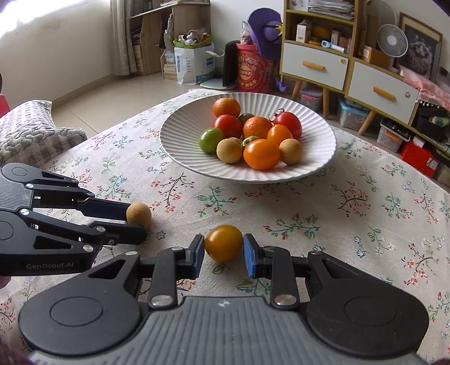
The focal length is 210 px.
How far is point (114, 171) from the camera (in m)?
0.247
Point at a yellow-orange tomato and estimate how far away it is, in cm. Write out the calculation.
Position in the image: (223, 243)
Edge pixels: (210, 257), (238, 229)
Span in pixels = √((238 − 210)² + (257 − 229)²) = 40 px
Actual span ≈ 2.8 cm
Distance from the camera = focal length × actual span / span in pixels = 210 × 2.8 / 40 = 14.7 cm
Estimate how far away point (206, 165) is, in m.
0.198
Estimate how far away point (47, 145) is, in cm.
26.9
